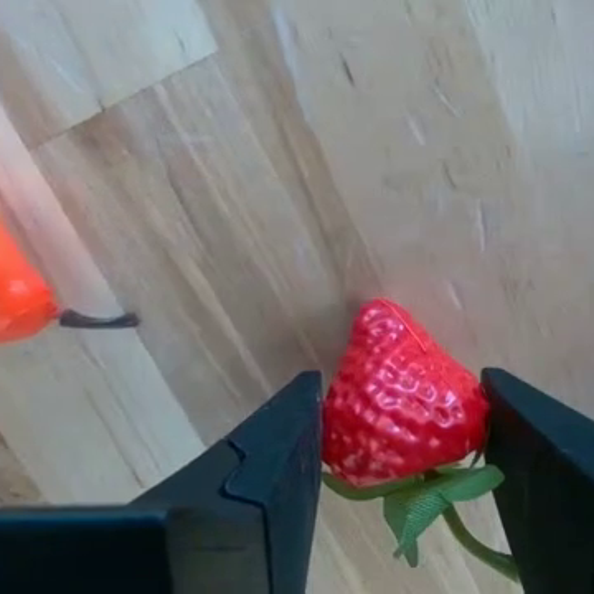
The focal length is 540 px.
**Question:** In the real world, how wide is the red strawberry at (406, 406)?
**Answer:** Approximately 1 inch.

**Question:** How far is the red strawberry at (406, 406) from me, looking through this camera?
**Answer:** Somewhere near 4 inches.

